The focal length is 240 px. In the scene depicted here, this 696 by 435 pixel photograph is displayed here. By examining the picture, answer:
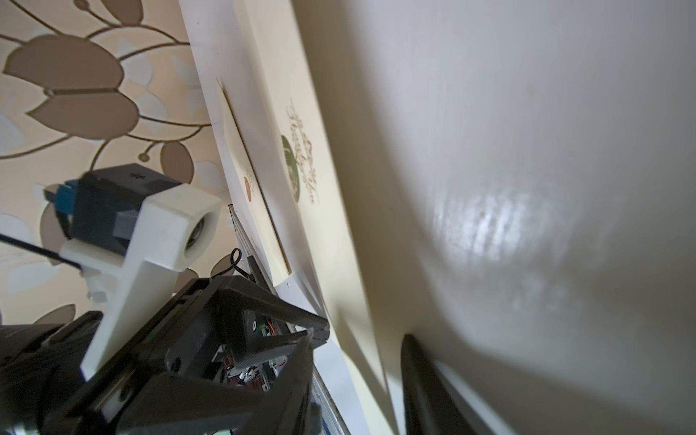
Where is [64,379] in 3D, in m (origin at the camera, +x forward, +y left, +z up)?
(0.136, 0.161, -0.086)

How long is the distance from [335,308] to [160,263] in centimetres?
8.9

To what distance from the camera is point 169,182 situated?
132 mm

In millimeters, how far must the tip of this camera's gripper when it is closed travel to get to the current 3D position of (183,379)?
96

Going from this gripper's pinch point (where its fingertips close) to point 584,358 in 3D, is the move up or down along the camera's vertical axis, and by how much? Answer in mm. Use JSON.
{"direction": "up", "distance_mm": 24}

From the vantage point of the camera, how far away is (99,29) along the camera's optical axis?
0.411m

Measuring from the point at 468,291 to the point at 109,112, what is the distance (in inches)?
25.64

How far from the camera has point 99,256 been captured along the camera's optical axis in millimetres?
114

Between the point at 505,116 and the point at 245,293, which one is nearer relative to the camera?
the point at 505,116

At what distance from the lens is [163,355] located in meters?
0.129

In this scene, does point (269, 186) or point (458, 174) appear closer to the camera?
point (458, 174)

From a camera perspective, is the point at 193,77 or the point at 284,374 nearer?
the point at 284,374

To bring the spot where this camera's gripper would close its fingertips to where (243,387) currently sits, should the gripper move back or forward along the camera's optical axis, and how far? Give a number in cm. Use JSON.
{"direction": "forward", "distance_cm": 3.6}

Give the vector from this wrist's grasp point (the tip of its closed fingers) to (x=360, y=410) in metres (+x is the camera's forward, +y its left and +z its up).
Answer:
(0.079, -0.004, -0.081)

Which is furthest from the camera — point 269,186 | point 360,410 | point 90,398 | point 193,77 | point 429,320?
point 193,77

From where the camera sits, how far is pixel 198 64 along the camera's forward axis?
0.418m

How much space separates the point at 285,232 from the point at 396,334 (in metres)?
0.135

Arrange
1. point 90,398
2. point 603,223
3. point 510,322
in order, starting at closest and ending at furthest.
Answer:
point 603,223, point 510,322, point 90,398

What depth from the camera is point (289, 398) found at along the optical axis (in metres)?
0.068

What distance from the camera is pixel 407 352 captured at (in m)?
0.084

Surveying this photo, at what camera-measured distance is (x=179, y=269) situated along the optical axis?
0.121m

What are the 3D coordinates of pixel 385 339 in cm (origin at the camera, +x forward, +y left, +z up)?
(11.0, -1.5, -5.3)

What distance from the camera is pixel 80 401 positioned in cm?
11.1

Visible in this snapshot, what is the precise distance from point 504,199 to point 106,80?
0.650 meters

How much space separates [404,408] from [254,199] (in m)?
0.257

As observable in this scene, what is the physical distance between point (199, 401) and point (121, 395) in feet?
0.124

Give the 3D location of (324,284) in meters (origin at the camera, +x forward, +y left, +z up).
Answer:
(0.139, 0.016, -0.038)
